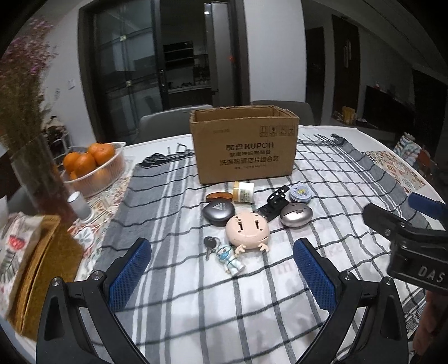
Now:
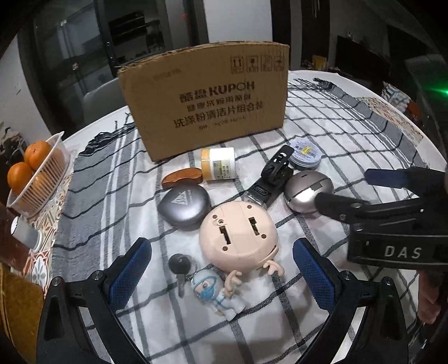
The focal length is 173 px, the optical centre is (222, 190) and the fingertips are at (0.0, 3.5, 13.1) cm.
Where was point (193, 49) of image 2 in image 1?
[238, 118]
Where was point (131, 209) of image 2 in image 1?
[183, 208]
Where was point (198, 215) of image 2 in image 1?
[226, 217]
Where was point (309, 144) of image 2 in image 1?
[306, 187]
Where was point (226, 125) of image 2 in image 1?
[252, 169]
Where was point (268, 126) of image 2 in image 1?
[280, 173]
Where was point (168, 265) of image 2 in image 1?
[203, 242]
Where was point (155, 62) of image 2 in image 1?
[215, 122]
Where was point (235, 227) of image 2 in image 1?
[246, 223]
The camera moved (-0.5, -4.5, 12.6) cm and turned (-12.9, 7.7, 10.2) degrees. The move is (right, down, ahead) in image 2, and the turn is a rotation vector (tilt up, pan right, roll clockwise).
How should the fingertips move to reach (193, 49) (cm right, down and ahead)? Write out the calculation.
In image 1: (238, 118)
Lens distortion: too large to triangulate
Estimated depth ≈ 14.4 cm
Right of the camera ≈ -3.3 cm
Down from the camera ≈ -15.9 cm
Offset = (right, down, depth) - fingertips = (-3.3, -15.9, 14.4) - (0.0, 3.5, 13.1) = (-3.3, -19.4, 1.3) cm
Would the fingertips close on that exact spot? no
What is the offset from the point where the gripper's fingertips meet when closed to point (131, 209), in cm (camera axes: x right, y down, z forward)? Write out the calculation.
In image 1: (183, 208)
Lens distortion: significant, but it mostly cancels in the depth
Corrected for the turn = (183, 208) rotated by (12.9, -7.7, -10.2) degrees = (158, 178)
Parallax in y = 178 - 209 = -31 px
Pixels from centre = 178 - 190 = -12 px
Depth = (focal length * move down - pixels from centre * move ahead) / parallax = (173 * (-4.5) - (-12) * 12.6) / (-31) = (-778.5 - (-151.2)) / (-31) = -627.3 / (-31) = 20.2 cm
Right of the camera ≈ -11.8 cm
Down from the camera ≈ 2.4 cm
Offset = (right, down, depth) - fingertips = (-11.8, 2.4, 20.2) - (0.0, 3.5, 13.1) = (-11.8, -1.1, 7.1) cm
Would the fingertips close on that exact spot? no
